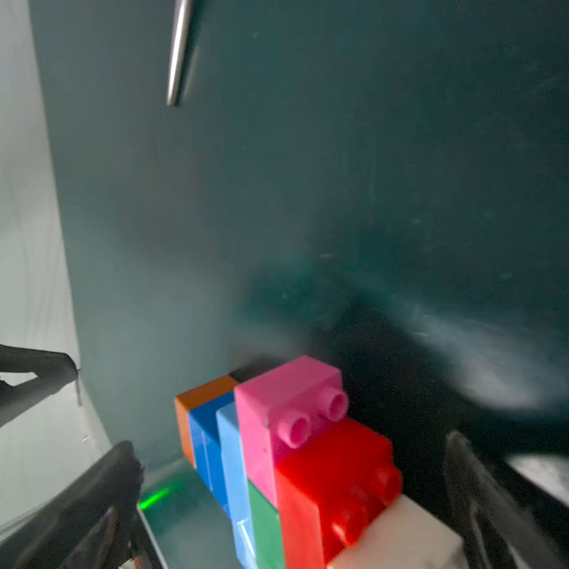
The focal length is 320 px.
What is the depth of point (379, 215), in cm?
10.5
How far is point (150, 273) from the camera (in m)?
0.252
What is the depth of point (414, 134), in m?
0.093
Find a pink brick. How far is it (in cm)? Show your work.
Position in the image: (293, 399)
Edge pixels: (236, 386), (308, 439)
Span in the image = √((308 − 236)² + (439 − 386)²) = 89 px
Physical span ≈ 2.7 cm
Depth = focal length × physical span ÷ span in the image = 320 × 2.7 ÷ 89 = 9.7 cm
